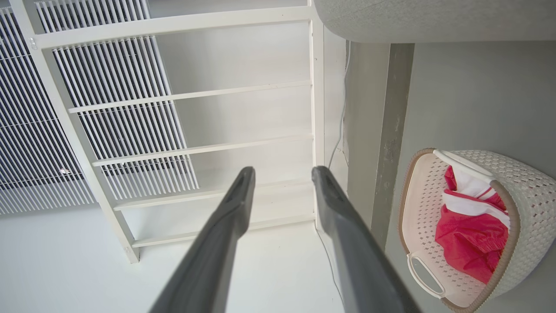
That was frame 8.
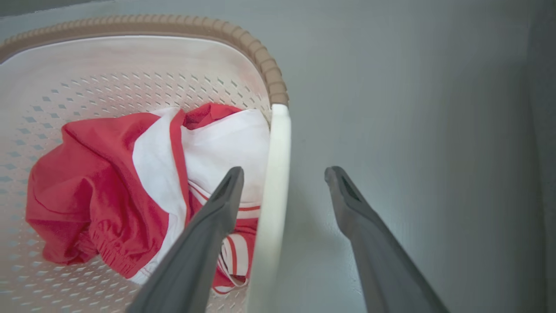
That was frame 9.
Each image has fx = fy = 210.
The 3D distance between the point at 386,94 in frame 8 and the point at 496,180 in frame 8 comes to 15.9 in.
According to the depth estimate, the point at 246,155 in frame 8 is 42.1 in from the camera.
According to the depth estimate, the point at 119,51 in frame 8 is 26.5 in from the camera.
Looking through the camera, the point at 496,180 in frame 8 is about 11.5 in away.
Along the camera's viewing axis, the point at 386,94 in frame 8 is 24.8 in out.
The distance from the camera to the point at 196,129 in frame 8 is 39.5 in.
